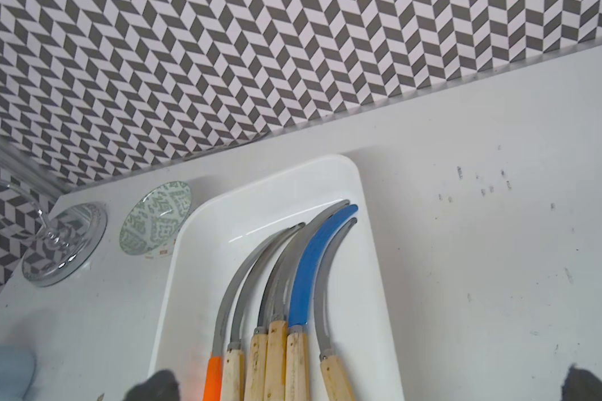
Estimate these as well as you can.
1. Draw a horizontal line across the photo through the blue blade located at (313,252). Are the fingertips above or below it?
below
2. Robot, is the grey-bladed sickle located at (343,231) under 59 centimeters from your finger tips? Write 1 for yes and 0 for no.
1
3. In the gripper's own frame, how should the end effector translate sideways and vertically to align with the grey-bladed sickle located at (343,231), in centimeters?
left 0.7 / down 19.4
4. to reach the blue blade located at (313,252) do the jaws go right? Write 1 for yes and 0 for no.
0
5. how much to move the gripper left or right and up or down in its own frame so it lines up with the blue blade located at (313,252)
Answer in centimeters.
left 4.4 / down 21.1
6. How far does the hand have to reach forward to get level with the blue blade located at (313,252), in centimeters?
31.9
